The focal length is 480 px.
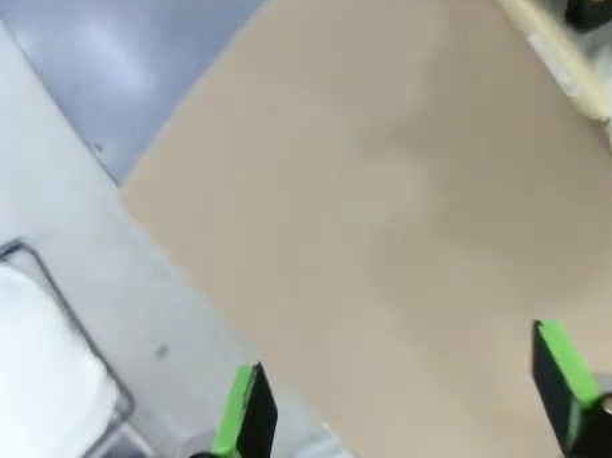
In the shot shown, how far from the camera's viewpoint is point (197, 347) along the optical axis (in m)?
1.881

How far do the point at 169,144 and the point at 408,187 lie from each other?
0.258 m

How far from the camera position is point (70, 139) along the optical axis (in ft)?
5.749

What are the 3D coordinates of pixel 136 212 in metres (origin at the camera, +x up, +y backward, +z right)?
(0.019, -0.556, -0.202)

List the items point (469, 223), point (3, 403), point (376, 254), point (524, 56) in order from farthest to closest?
point (3, 403)
point (376, 254)
point (469, 223)
point (524, 56)

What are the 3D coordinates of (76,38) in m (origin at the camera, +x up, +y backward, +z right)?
(0.721, -1.602, -0.872)

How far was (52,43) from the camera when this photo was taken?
1657 millimetres

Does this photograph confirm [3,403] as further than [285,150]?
Yes

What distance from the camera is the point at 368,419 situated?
1.788ft

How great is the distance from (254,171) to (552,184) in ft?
0.926

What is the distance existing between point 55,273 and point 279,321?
1.917 m

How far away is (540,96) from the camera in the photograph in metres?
0.360

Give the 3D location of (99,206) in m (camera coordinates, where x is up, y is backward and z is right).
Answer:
(0.090, -1.809, -0.820)

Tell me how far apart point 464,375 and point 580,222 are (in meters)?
0.204

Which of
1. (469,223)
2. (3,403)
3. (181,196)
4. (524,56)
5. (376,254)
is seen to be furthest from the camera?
(3,403)

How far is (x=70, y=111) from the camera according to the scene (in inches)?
68.10

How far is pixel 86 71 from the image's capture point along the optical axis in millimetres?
1637

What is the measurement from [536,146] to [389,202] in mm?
143

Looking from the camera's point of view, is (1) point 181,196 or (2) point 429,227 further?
(1) point 181,196

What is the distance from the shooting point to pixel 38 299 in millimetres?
2106

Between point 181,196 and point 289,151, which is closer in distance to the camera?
point 289,151

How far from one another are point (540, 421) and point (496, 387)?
2.84 inches

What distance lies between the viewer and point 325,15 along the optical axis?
0.399 meters
